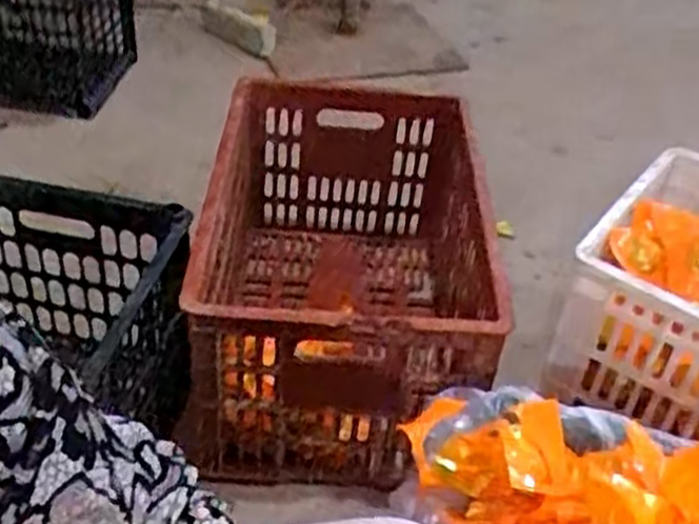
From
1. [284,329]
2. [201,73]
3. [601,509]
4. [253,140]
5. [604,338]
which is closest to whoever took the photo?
[601,509]

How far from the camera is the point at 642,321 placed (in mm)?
835

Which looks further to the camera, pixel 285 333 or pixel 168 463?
pixel 285 333

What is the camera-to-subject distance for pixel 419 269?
1224mm

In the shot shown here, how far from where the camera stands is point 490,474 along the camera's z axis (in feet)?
2.11

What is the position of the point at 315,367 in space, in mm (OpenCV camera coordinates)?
(-32, 99, 789)

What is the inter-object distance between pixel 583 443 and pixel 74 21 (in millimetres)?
1078

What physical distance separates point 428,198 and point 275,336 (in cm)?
47.0

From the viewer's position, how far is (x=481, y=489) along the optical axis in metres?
0.65

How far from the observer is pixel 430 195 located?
3.793 ft

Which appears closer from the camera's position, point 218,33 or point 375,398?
point 375,398

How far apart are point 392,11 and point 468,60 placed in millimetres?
195

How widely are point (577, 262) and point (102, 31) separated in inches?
36.82

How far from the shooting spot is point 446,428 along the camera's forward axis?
2.201 feet

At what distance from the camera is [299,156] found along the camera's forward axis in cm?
112.6

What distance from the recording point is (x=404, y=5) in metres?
1.71

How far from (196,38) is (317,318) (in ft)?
3.36

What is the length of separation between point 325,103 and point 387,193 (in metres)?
0.18

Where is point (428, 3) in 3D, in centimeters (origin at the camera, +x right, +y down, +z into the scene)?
(15.4, -50.1, 163.1)

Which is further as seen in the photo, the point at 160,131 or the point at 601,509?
the point at 160,131

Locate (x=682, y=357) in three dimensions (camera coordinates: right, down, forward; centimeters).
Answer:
(32.9, 9.4, 82.8)

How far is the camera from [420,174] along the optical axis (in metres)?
1.14

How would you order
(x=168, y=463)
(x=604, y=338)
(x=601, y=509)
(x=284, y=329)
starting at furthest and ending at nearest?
(x=604, y=338)
(x=284, y=329)
(x=601, y=509)
(x=168, y=463)
